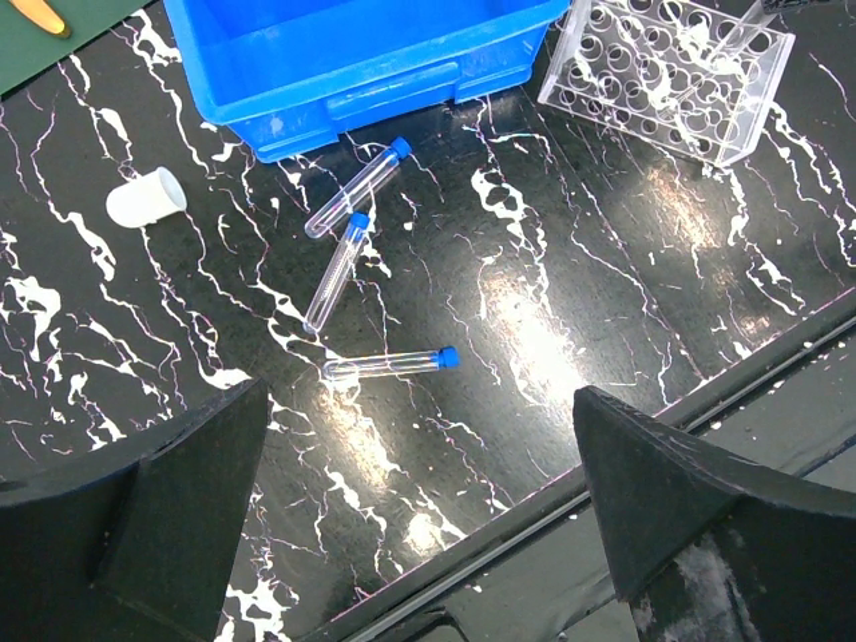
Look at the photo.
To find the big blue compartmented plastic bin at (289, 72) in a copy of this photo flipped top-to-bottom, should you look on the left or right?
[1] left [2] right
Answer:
[1]
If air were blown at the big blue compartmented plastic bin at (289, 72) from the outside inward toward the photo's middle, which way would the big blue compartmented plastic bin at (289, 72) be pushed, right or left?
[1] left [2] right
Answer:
[2]
